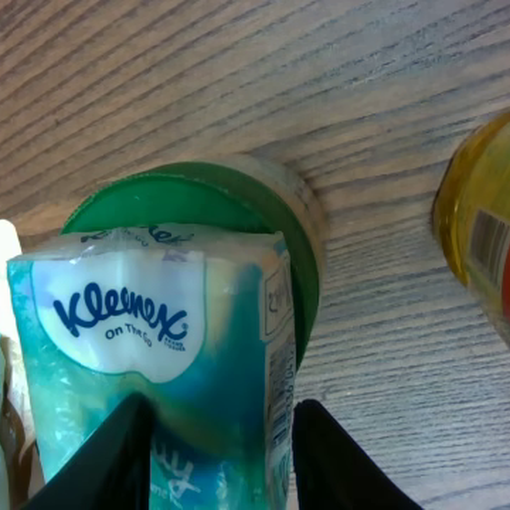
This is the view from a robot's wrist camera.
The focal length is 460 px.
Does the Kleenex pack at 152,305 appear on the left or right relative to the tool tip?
I'm going with left.
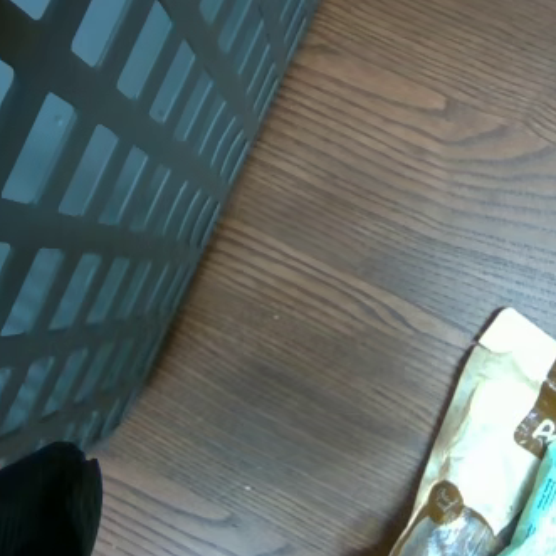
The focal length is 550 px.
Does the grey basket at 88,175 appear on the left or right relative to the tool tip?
I'm going with left.
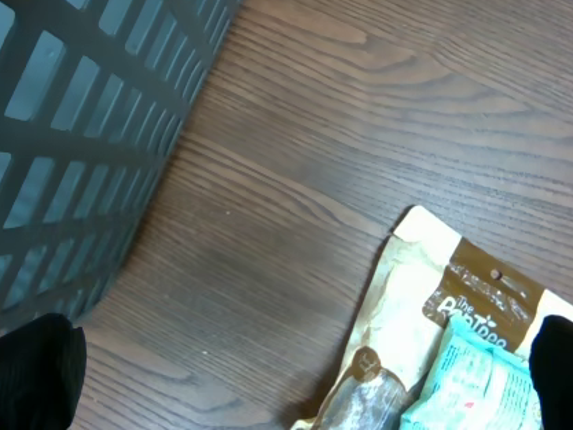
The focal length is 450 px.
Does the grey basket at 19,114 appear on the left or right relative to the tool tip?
I'm going with left.
